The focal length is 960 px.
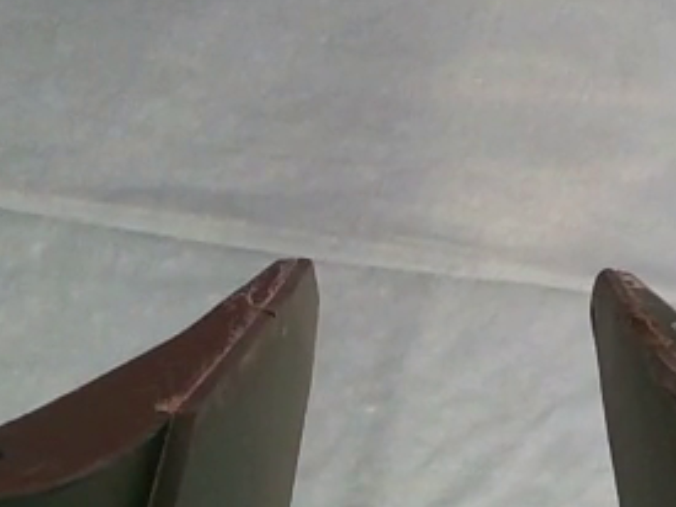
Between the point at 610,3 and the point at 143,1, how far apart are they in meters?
0.148

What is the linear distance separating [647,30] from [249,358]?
0.799 ft

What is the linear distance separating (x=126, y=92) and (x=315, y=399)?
111 millimetres

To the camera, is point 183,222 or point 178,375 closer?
point 178,375

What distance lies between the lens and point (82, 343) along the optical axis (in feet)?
0.862

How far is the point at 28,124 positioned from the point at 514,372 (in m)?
0.180

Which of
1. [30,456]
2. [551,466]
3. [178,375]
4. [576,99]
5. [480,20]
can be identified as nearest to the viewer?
[30,456]

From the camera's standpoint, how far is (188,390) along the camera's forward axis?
9.5 centimetres

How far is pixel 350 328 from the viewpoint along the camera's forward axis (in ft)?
0.974

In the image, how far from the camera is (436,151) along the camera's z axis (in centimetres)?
28.8

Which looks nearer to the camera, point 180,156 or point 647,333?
point 647,333

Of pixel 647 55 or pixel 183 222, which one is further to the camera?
pixel 647 55

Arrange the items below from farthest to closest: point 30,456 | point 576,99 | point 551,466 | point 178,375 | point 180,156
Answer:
point 551,466
point 576,99
point 180,156
point 178,375
point 30,456

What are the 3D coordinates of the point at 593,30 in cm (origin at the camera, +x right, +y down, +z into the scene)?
(8.2, -7.2, 29.7)

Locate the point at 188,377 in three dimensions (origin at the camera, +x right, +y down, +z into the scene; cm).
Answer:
(-1.4, 1.2, 9.9)

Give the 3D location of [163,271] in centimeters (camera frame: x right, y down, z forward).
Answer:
(-4.6, 0.4, 26.5)

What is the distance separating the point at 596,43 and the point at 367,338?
11.9 centimetres

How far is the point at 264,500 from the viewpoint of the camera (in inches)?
4.79

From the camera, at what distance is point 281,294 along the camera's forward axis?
0.423ft

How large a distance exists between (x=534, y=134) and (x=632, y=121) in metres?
0.041

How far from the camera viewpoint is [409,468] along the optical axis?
326 mm

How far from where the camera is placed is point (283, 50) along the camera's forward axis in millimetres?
257

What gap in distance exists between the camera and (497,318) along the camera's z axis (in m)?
0.321
